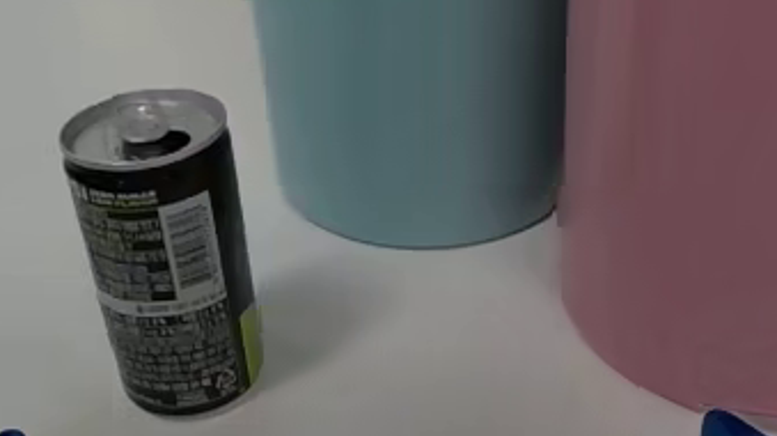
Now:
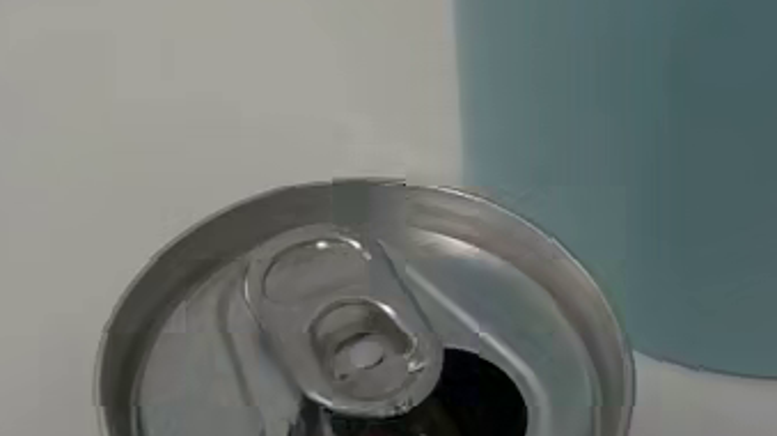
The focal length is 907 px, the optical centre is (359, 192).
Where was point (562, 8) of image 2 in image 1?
[290, 52]
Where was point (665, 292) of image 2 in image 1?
[353, 199]
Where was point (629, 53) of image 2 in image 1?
[316, 71]
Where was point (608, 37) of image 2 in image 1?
[307, 64]
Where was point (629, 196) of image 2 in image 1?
[329, 146]
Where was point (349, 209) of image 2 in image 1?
[167, 100]
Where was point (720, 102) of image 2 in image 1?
[353, 90]
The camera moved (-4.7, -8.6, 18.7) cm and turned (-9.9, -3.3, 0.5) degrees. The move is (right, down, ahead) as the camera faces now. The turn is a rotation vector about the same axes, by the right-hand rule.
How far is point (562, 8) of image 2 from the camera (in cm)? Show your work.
Same point in image 1: (290, 52)
Lens distortion: small
Without the rotation = (290, 52) rotated by (9.9, 3.3, -0.5) degrees = (339, -114)
Disparity in x = 339 - 562 = -223 px
Pixels from centre = 339 - 359 = -20 px
Depth = (focal length · move right - pixels from centre · move ahead) / disparity = (907 · (-4.7) - (-20) · 18.7) / (-223) = (-4262.9 - (-374)) / (-223) = -3888.9 / (-223) = 17.4 cm
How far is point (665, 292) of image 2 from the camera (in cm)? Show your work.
Same point in image 1: (353, 199)
Lens distortion: small
Without the rotation = (353, 199) rotated by (9.9, 3.3, -0.5) degrees = (405, 41)
Disparity in x = 405 - 665 = -260 px
Pixels from centre = 405 - 359 = 46 px
Depth = (focal length · move right - pixels from centre · move ahead) / disparity = (907 · (-4.7) - 46 · 18.7) / (-260) = (-4262.9 - 860.2) / (-260) = -5123.1 / (-260) = 19.7 cm
